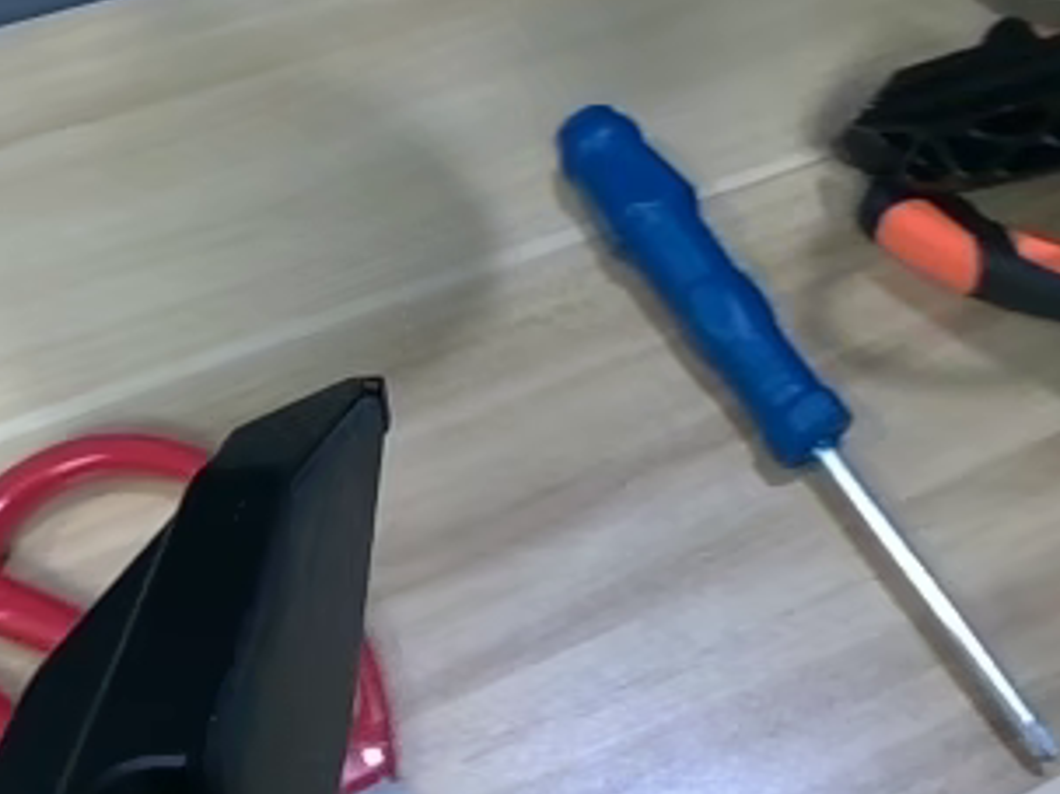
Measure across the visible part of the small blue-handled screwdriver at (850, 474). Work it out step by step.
Physical size ~ 15.5 cm
Endpoints: (574, 115), (1055, 742)
Apparent size = sqrt((1055 - 574)**2 + (742 - 115)**2) = 790 px
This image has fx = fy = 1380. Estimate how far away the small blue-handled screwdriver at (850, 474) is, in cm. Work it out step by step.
Distance from the camera = focal length * physical size / apparent size = 1380 * 15.5 / 790 = 27.1 cm
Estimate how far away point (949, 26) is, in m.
0.332
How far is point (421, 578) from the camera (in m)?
0.248
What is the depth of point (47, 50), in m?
0.296
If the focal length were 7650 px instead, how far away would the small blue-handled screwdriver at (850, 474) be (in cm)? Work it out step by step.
Distance from the camera = focal length * physical size / apparent size = 7650 * 15.5 / 790 = 150.1 cm
